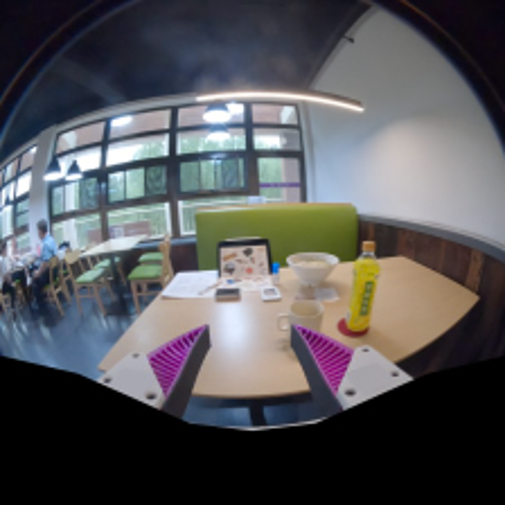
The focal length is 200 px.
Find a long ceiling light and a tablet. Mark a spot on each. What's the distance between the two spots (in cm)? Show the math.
Long ceiling light: at (325, 98), depth: about 94.0 cm
Tablet: at (246, 258), depth: about 89.5 cm
Difference in the image plane: about 117.6 cm
Depth difference = 94.0 - 89.5 = 4.5 cm
Straight-line distance = sqrt(difference in the image plane^2 + depth difference^2) = sqrt(117.6^2 + 4.5^2) = 117.7 cm
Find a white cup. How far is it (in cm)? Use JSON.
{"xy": [303, 309], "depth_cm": 46.3}
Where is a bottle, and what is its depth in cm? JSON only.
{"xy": [366, 269], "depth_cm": 38.9}
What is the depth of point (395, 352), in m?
0.304
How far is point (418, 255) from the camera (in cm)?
85.1
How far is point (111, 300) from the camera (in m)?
2.187
